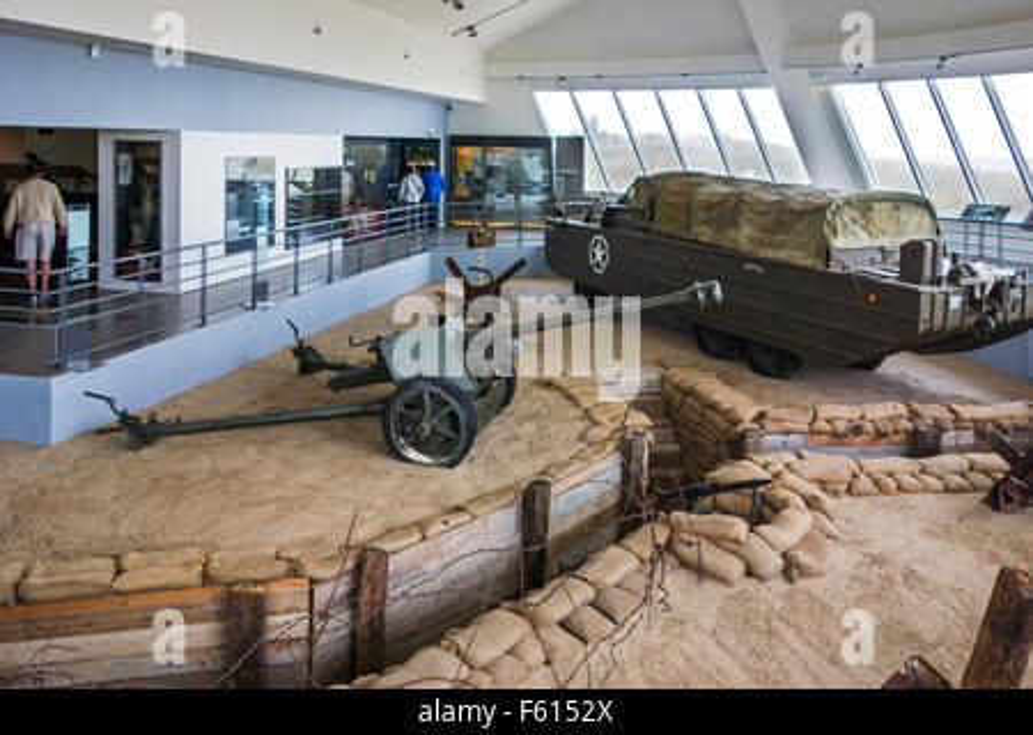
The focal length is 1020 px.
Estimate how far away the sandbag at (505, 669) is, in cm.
573.4
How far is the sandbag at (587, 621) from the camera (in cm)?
626.2
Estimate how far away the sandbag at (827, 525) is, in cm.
775.0
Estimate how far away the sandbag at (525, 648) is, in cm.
593.2
